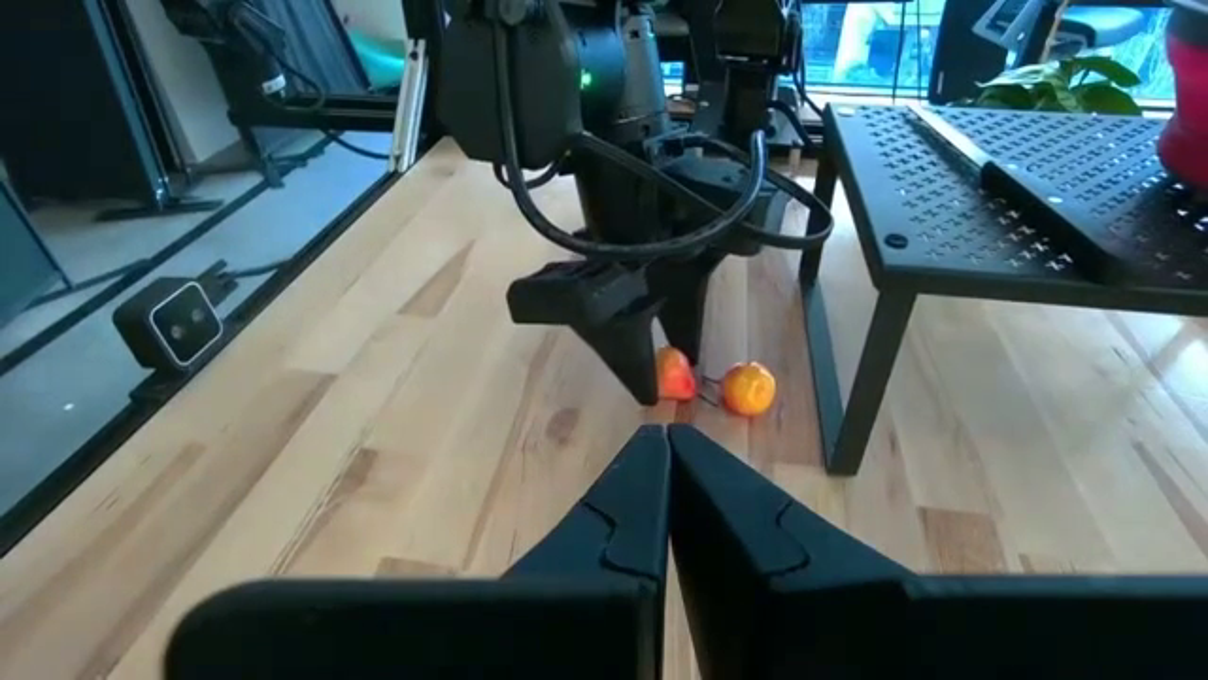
Can the hand, opened 0.048 metres, get around the small round orange fruit at pixel (748,384)?
1: No
2: Yes
-> 2: Yes
